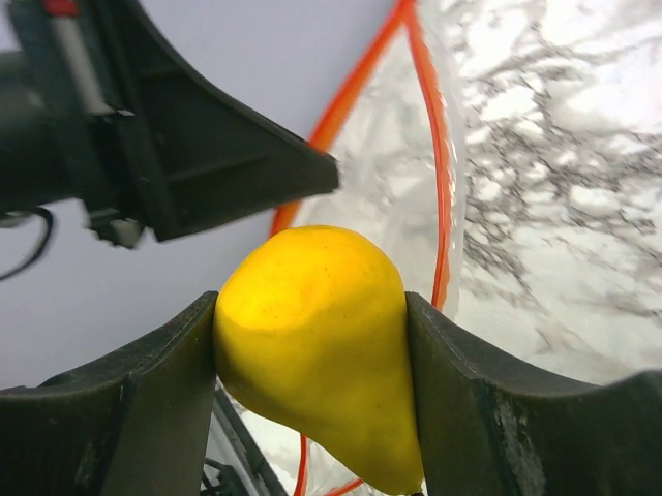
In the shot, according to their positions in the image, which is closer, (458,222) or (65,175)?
(65,175)

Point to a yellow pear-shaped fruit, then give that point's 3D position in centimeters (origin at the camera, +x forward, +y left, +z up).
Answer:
(310,351), at (11.1, 0.6, -2.8)

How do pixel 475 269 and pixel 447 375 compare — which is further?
pixel 475 269

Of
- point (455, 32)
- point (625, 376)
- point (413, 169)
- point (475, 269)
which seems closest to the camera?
point (625, 376)

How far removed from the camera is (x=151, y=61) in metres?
0.146

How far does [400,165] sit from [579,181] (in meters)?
0.206

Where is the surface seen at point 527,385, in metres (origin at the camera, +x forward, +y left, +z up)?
(0.066, -0.032, -0.022)

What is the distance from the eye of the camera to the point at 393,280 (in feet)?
0.419

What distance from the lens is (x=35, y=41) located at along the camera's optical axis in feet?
0.401

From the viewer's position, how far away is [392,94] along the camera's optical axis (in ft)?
1.822

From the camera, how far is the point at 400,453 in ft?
0.399

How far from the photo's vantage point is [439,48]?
0.521 metres

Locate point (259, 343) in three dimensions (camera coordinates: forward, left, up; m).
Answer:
(0.112, 0.021, -0.026)

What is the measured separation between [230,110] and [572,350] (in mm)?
268

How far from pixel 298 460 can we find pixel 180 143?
36.7cm

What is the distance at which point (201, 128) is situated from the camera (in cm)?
16.2

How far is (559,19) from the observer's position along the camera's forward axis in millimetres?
399

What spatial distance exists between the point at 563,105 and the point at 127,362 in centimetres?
39.8
